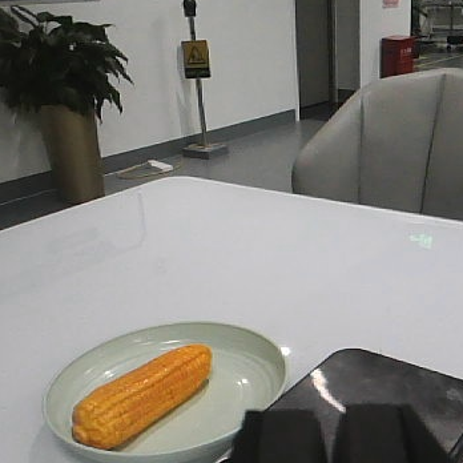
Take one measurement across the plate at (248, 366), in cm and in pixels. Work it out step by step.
Real span ~ 19.1 cm
Opposite edges: (44, 412), (285, 377)
Span in pixels = sqrt((285 - 44)**2 + (412 - 377)**2) = 244 px
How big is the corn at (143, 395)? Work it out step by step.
Real span ~ 12.7 cm
Opposite edges: (74, 437), (210, 355)
Span in pixels = sqrt((210 - 74)**2 + (437 - 355)**2) = 159 px
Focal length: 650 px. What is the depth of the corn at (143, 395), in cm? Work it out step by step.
Depth = focal length * real span / span in pixels = 650 * 12.7 / 159 = 51.9 cm
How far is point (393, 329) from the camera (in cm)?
66.6
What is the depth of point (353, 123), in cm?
128.3
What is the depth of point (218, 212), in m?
1.036
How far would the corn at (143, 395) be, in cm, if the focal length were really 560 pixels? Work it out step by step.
Depth = focal length * real span / span in pixels = 560 * 12.7 / 159 = 44.7 cm
